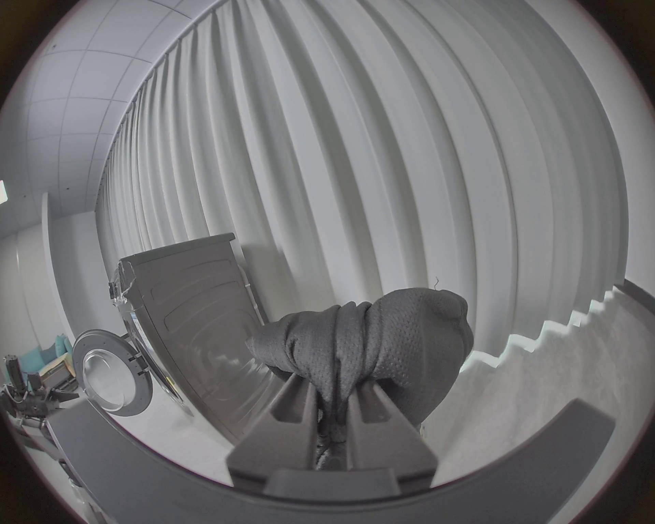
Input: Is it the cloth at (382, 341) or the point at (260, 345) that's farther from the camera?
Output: point at (260, 345)
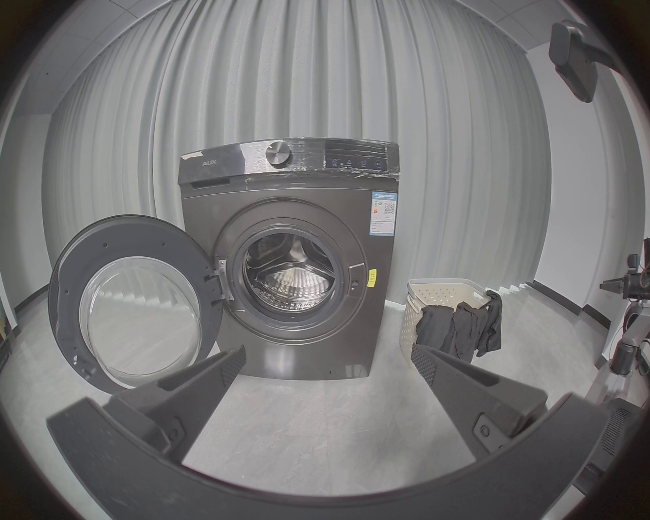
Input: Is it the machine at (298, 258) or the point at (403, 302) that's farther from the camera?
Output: point at (403, 302)
